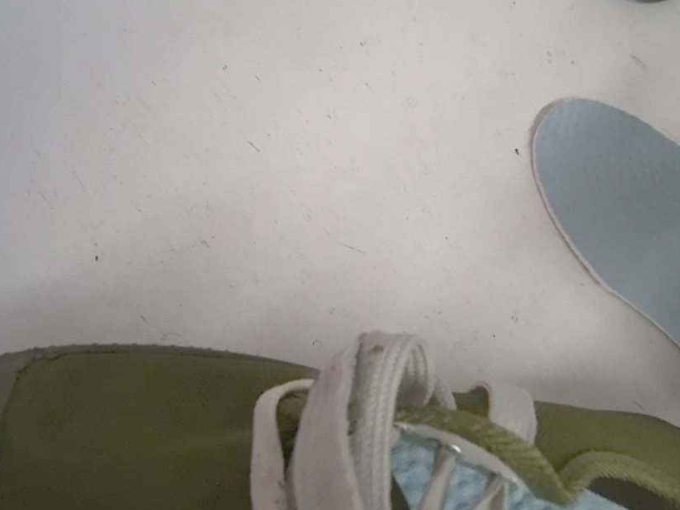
closest to cam between the spot at column 300, row 292 and the spot at column 389, row 32? Use a full sentence.
For the spot at column 300, row 292 versus the spot at column 389, row 32, closer to the camera is the spot at column 300, row 292.
The spot at column 474, row 254 is less than 0.4 metres from camera, true? (Y/N)
Y
From this vantage point, how far off is the spot at column 357, row 312? Answer in meters. No need to be exact. Use a full sentence.
Relative to the camera, the spot at column 357, row 312 sits at a depth of 0.22 metres.
Distance of the spot at column 655, row 274 from the lens? Answer in meters. No need to be exact. Use a full sentence.
In this image, the depth of the spot at column 655, row 274 is roughly 0.23 metres.
How far from the camera would you say the spot at column 252, row 304 is? Answer in meters. No need to be exact. Use a full sentence.
The spot at column 252, row 304 appears at a camera distance of 0.22 metres.
